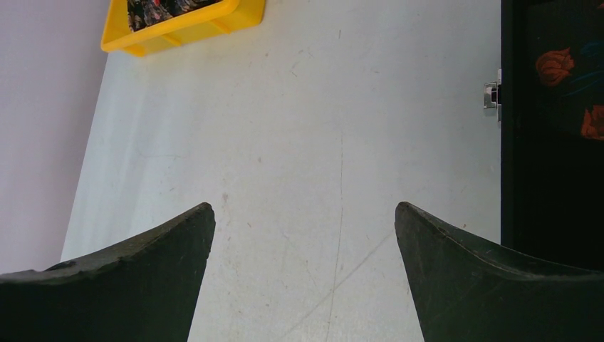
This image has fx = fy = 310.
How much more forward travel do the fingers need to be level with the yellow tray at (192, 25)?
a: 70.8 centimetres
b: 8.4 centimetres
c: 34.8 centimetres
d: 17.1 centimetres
c
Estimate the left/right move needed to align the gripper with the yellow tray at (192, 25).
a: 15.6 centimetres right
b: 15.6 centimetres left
b
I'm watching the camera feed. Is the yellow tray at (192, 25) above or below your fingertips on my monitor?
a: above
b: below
a
